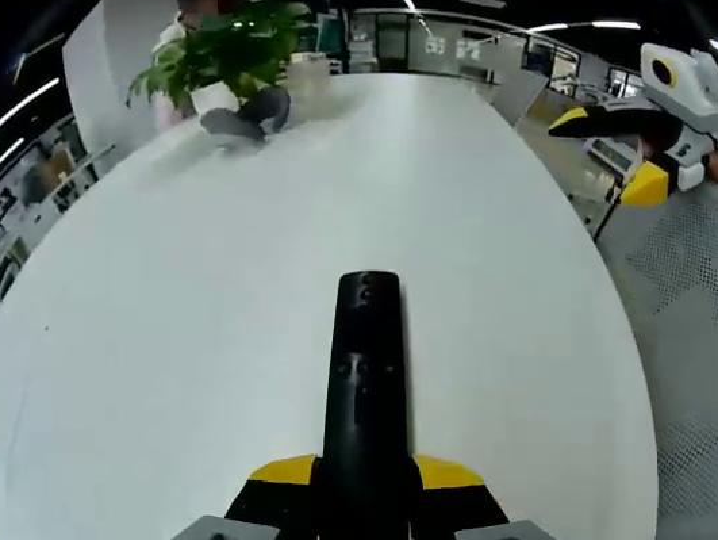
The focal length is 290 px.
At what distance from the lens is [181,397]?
0.441 feet

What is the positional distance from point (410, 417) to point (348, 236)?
144mm

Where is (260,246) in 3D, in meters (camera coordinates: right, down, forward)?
(-0.080, -0.020, 0.223)

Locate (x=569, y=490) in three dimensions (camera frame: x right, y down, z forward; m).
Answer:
(0.110, 0.108, 0.082)

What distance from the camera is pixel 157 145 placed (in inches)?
25.07

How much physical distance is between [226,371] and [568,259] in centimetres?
27.6

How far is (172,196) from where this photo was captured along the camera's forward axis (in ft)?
1.072

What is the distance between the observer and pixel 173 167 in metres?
0.426

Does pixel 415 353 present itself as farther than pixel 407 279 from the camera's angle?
No

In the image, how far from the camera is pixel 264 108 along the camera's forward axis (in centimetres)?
44.8

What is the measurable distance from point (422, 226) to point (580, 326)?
146 mm

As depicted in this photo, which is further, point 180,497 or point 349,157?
point 349,157

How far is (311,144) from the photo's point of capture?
0.387 meters

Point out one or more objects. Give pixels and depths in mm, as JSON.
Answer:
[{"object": "big white oval counter", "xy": [164, 330], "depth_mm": 170}, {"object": "black remote control", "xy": [365, 399], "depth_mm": 109}]

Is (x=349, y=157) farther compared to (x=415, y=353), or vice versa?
(x=349, y=157)

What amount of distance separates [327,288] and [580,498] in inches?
8.00

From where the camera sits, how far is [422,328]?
0.529 ft

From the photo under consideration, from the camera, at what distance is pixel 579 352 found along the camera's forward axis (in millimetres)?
139
